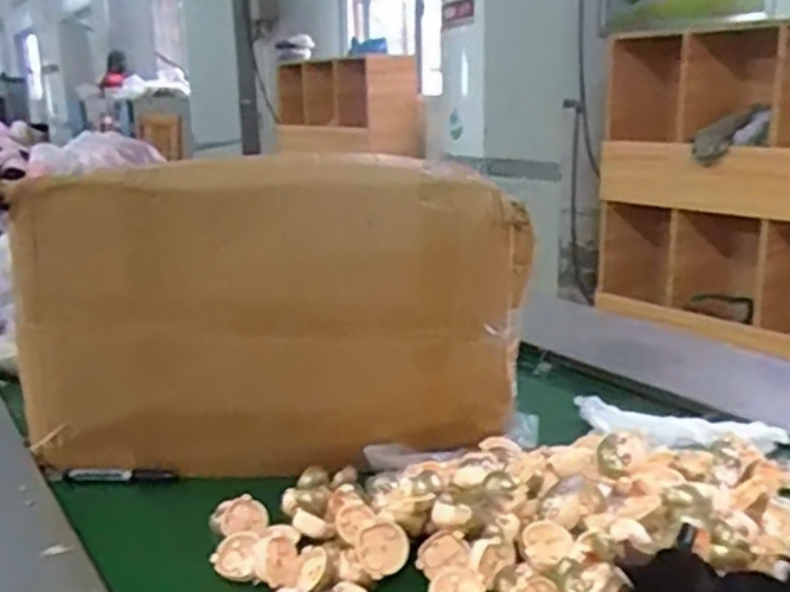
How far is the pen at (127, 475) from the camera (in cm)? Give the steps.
Edge pixels: (63, 476), (178, 476)
True size across the line of sight: about 14.2 cm
Size in pixels = 178 - 63 = 115 px
Focal length: about 800 px
Depth = focal length * true size / size in pixels = 800 * 14.2 / 115 = 98.8 cm
